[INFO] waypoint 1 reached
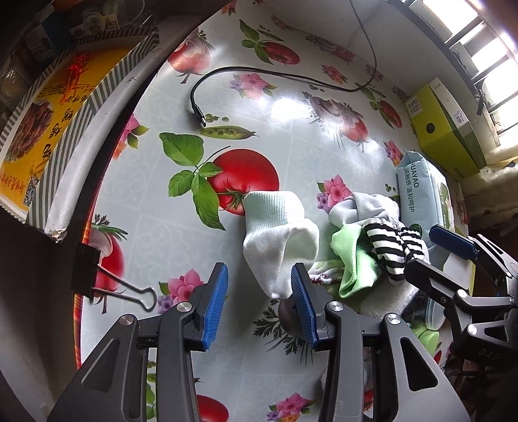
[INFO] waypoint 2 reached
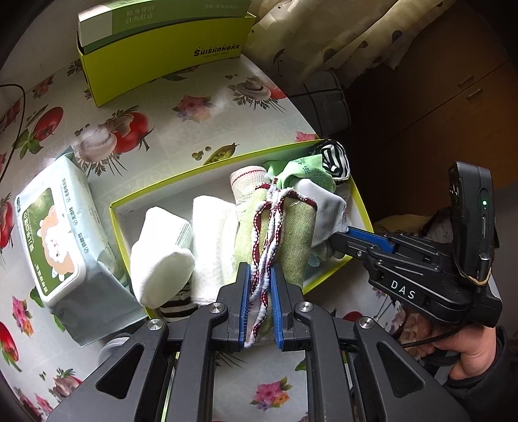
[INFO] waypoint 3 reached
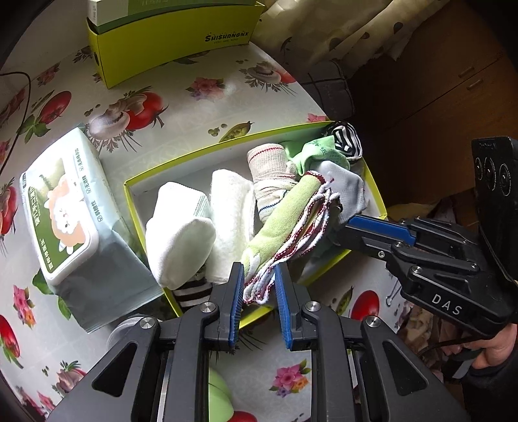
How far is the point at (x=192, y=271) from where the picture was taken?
The point at (x=192, y=271) has a depth from the camera of 14.4 centimetres.
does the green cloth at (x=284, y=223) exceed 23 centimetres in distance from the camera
Nope.
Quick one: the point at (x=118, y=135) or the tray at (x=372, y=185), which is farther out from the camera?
Measured from the camera, the farther of the tray at (x=372, y=185) and the point at (x=118, y=135) is the tray at (x=372, y=185).
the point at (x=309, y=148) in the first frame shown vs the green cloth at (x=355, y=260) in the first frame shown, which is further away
In terms of distance to the camera, between the point at (x=309, y=148) in the first frame shown and the green cloth at (x=355, y=260) in the first frame shown the larger belongs to the point at (x=309, y=148) in the first frame shown.
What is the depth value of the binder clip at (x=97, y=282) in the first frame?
The camera sees the binder clip at (x=97, y=282) in the first frame at a depth of 13.2 centimetres.
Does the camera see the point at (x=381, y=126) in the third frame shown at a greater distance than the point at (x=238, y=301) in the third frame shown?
Yep.
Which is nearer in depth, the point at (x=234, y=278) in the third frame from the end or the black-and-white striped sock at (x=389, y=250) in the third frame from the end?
Between the point at (x=234, y=278) in the third frame from the end and the black-and-white striped sock at (x=389, y=250) in the third frame from the end, the one closer to the camera is the black-and-white striped sock at (x=389, y=250) in the third frame from the end.
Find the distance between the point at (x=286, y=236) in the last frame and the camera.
The point at (x=286, y=236) in the last frame sits 14.5 centimetres from the camera.
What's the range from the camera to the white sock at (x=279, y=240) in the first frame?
The camera is separated from the white sock at (x=279, y=240) in the first frame by 11.9 centimetres.
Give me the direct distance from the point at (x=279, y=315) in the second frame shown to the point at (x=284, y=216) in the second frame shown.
The point at (x=284, y=216) in the second frame shown lies at a distance from the point at (x=279, y=315) in the second frame shown of about 7.3 centimetres.
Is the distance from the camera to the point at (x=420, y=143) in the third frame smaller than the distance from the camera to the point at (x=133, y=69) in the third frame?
Nope.
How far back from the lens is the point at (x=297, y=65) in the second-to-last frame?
From the lens, the point at (x=297, y=65) in the second-to-last frame is about 33.9 centimetres away.
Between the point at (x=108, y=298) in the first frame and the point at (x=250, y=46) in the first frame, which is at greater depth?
Between the point at (x=108, y=298) in the first frame and the point at (x=250, y=46) in the first frame, the one lying at greater depth is the point at (x=250, y=46) in the first frame.
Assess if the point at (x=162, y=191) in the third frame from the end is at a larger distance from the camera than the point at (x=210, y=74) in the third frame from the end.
Nope.
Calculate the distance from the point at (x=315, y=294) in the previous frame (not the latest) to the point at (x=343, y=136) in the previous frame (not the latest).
From the point at (x=315, y=294) in the previous frame (not the latest) to the point at (x=343, y=136) in the previous frame (not the latest) it is 84.0 centimetres.
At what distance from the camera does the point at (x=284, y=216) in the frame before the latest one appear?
The point at (x=284, y=216) in the frame before the latest one has a depth from the camera of 13.5 centimetres.
